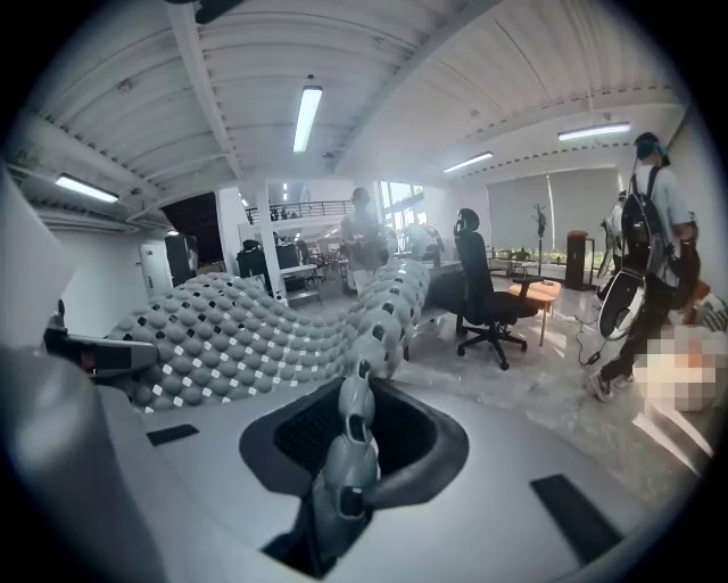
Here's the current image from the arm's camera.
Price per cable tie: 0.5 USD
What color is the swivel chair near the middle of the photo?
black
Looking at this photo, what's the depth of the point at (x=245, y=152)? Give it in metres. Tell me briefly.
Around 2.00 m.
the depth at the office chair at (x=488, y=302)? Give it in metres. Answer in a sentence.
The office chair at (x=488, y=302) sits about 1.08 m away.
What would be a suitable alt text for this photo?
A fisheye view past bumpy grey robot parts into a bright room with chairs and people.
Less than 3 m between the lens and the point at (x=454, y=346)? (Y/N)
Y
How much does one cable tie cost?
0.5 USD
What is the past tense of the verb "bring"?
brought
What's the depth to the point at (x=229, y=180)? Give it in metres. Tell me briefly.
2.39 m or so.
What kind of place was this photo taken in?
an indoor office or workspace
